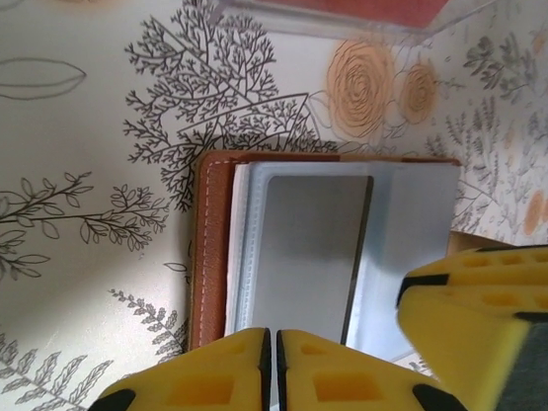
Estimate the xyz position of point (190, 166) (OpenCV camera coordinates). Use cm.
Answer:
(-2.4, -1.1, 10.9)

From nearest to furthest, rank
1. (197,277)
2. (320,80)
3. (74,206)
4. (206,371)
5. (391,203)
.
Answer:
(206,371) < (74,206) < (197,277) < (320,80) < (391,203)

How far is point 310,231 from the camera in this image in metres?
0.132

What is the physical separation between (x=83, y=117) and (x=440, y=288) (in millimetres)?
116

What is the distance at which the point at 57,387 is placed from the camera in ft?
0.324

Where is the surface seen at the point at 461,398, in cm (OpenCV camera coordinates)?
(5.5, 5.6, 11.2)

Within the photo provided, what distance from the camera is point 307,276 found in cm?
13.7

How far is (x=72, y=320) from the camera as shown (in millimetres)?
97

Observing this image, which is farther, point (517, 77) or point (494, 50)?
point (517, 77)

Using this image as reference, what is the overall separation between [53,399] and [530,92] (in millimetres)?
311

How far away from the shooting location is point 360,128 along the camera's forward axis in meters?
0.154

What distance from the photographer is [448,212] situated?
19.5 centimetres

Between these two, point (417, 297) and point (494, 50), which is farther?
point (494, 50)

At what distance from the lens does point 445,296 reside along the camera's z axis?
12.0 cm

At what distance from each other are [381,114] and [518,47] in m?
0.140

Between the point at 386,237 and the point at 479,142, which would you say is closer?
the point at 386,237

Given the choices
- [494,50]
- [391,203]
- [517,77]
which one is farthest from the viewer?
[517,77]

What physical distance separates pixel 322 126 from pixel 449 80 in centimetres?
9.1

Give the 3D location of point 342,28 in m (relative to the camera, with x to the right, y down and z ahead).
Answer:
(0.024, -0.062, 0.134)

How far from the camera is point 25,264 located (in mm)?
88

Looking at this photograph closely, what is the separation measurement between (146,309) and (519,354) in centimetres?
10.2

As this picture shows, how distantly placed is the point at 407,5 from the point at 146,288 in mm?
127

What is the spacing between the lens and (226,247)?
4.45 inches
